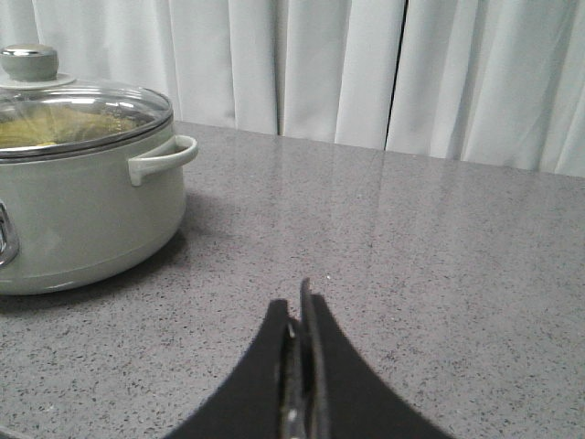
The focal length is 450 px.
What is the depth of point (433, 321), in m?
0.390
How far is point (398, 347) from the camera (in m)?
0.362
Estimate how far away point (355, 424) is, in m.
0.064
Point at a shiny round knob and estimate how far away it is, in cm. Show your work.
Position in the image: (29, 63)
Edge pixels: (29, 44), (29, 80)
Apparent size = 80 - 44 = 36 px
Real size ≈ 3.2 cm
Distance = focal length · real size / apparent size = 450 · 3.2 / 36 = 40.0 cm
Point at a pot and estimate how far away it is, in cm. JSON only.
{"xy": [92, 155], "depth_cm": 35.5}
